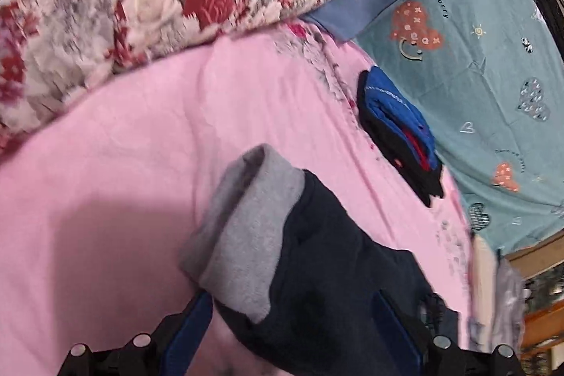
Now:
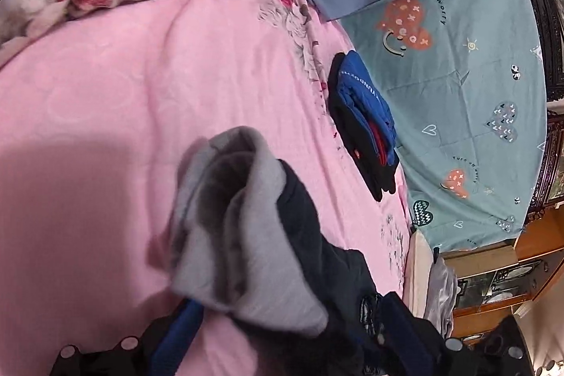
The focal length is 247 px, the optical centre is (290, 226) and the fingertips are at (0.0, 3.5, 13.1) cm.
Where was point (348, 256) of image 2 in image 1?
[396, 256]
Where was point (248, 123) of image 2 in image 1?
[281, 142]
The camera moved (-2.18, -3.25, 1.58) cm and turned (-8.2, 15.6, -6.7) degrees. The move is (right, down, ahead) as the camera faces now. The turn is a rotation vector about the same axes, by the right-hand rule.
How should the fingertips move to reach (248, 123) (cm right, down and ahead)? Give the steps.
In image 1: (281, 142)
Lens distortion: too large to triangulate
Estimated depth ~ 20.4 cm
Right of the camera ~ -3.7 cm
Down from the camera ~ -9.2 cm
Offset = (right, down, depth) - fingertips = (-3.7, -9.2, 20.4) - (0.0, 3.5, 13.1) = (-3.7, -12.7, 7.3) cm
Between the fingers? no
